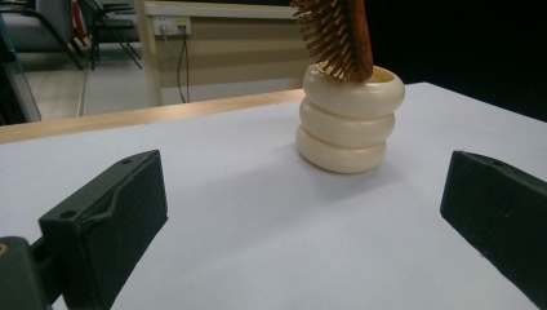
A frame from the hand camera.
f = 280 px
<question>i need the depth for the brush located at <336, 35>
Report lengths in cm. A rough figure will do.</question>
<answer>Roughly 22 cm from the viewpoint.</answer>
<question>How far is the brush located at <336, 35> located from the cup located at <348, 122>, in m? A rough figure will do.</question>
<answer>~0.08 m</answer>
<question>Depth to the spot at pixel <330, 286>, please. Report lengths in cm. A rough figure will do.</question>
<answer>It's 19 cm away.</answer>
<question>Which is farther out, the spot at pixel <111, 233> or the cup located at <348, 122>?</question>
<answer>The cup located at <348, 122> is farther.</answer>
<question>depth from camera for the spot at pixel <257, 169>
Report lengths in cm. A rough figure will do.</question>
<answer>Looks like 30 cm.</answer>
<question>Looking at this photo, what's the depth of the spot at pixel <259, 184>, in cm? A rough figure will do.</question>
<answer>Depth: 28 cm.</answer>
